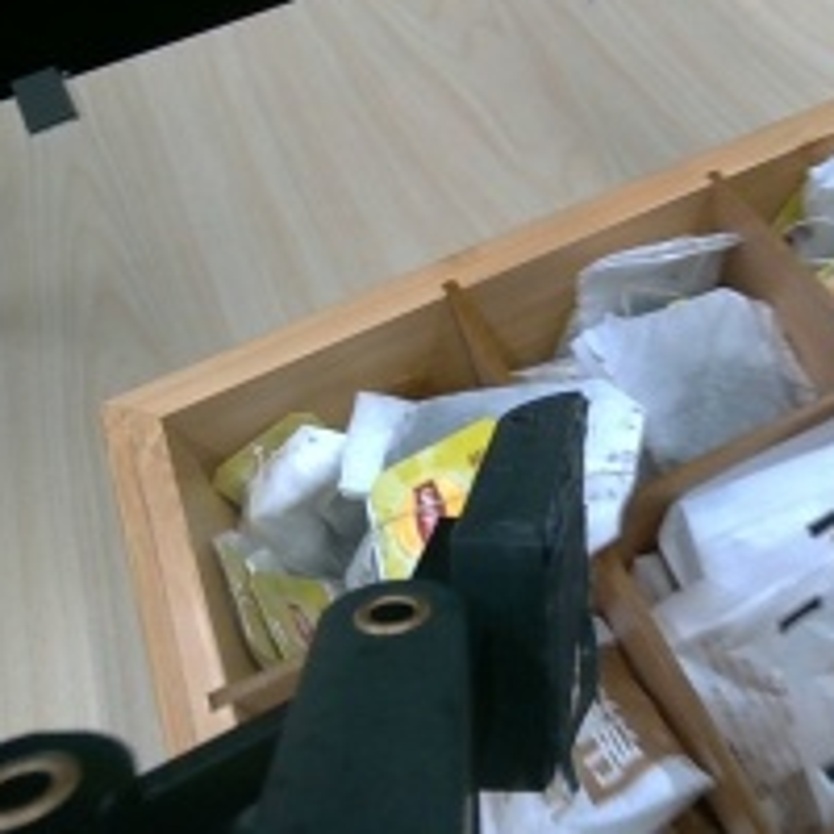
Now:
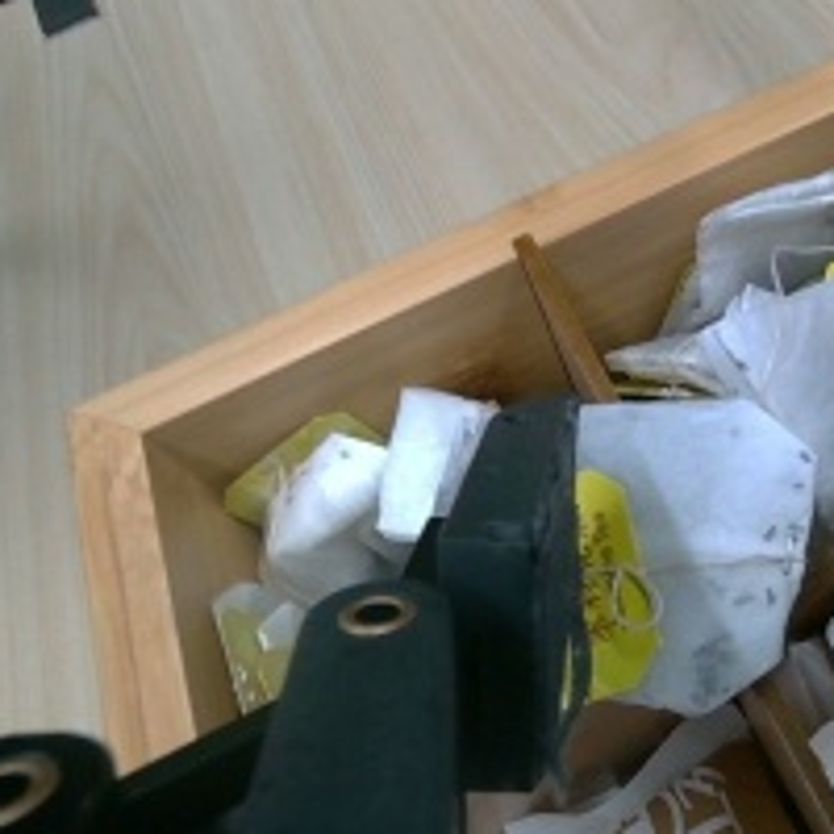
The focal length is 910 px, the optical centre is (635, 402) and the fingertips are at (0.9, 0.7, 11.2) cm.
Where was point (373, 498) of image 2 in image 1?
[334, 470]
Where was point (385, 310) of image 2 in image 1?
[347, 332]
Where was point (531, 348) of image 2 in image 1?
[455, 367]
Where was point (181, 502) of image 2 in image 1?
[187, 472]
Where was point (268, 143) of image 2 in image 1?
[231, 225]
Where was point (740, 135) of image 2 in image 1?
[609, 213]
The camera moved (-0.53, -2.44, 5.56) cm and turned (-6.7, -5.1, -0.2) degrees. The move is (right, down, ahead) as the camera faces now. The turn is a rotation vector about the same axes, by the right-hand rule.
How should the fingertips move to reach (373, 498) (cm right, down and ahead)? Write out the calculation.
In image 1: (334, 470)
Lens distortion: small
Without the rotation = (334, 470) rotated by (6.7, 5.1, 0.2) degrees = (422, 362)
Shift in y = 362 − 498 = -136 px
Pixels from centre = 362 − 402 = -40 px
Depth = (focal length × move down − pixels from centre × move ahead) ÷ shift = (910 × (-2.44) − (-40) × 5.56) ÷ (-136) = (-2220.4 − (-222.4)) ÷ (-136) = -1998 ÷ (-136) = 14.7 cm
Right of the camera = (x − centre x) × depth ÷ focal length = (373 − 635) × 14.7 ÷ 910 = -4.2 cm
Down from the camera = (y − centre y) × depth ÷ focal length = (498 − 402) × 14.7 ÷ 910 = 1.6 cm
Offset = (right, down, depth) − fingertips = (-4.2, 1.6, 14.7) − (0.9, 0.7, 11.2) = (-5.1, 0.9, 3.5) cm
If I closed now, would that point be between the fingertips? no
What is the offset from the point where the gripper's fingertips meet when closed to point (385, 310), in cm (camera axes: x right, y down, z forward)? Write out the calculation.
In image 1: (347, 332)
Lens distortion: small
Without the rotation = (347, 332) rotated by (6.7, 5.1, 0.2) degrees = (431, 226)
Shift in y = 226 − 310 = -84 px
Pixels from centre = 226 − 402 = -176 px
Depth = (focal length × move down − pixels from centre × move ahead) ÷ shift = (910 × (-2.44) − (-176) × 5.56) ÷ (-84) = (-2220.4 − (-978.56)) ÷ (-84) = -1241.84 ÷ (-84) = 14.8 cm
Right of the camera = (x − centre x) × depth ÷ focal length = (385 − 635) × 14.8 ÷ 910 = -4.1 cm
Down from the camera = (y − centre y) × depth ÷ focal length = (310 − 402) × 14.8 ÷ 910 = -1.5 cm
Offset = (right, down, depth) − fingertips = (-4.1, -1.5, 14.8) − (0.9, 0.7, 11.2) = (-5.0, -2.2, 3.6) cm
If I closed now, would that point be between the fingertips? no
